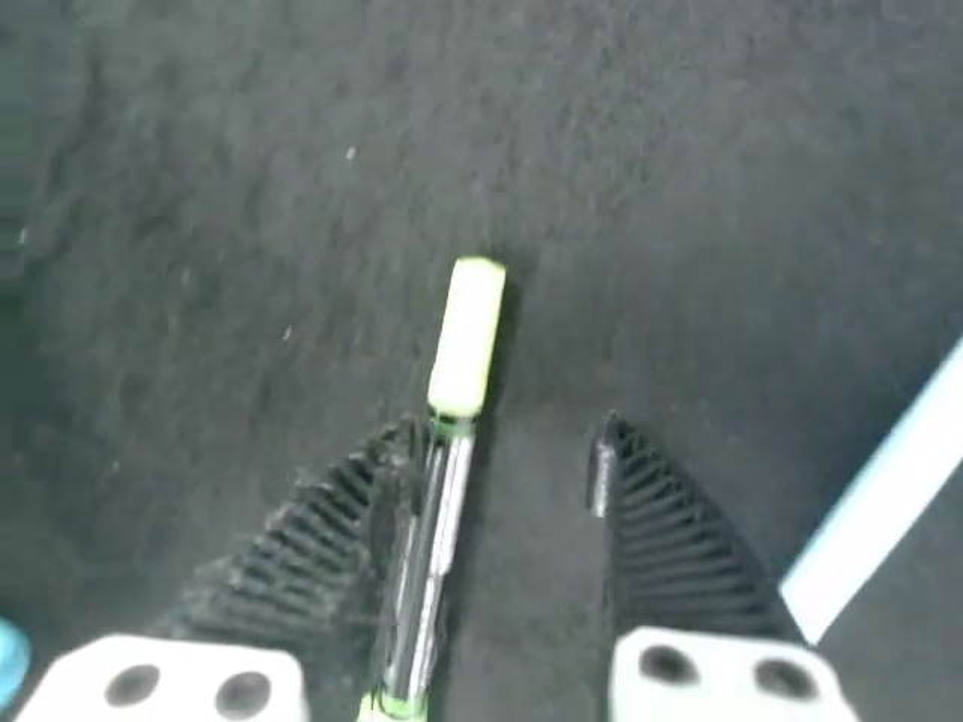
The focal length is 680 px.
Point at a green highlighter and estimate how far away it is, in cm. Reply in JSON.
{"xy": [470, 327], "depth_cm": 12.9}
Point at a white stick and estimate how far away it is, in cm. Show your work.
Location: (921, 452)
Edges: (861, 472), (919, 516)
Span in the image = sqrt((919 - 861)^2 + (516 - 472)^2) = 73 px
True span ≈ 1.5 cm
Distance from the camera = focal length * true span / span in the image = 680 * 1.5 / 73 = 14.0 cm
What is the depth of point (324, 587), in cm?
9.0
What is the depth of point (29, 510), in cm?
15.3
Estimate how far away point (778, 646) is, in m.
0.079
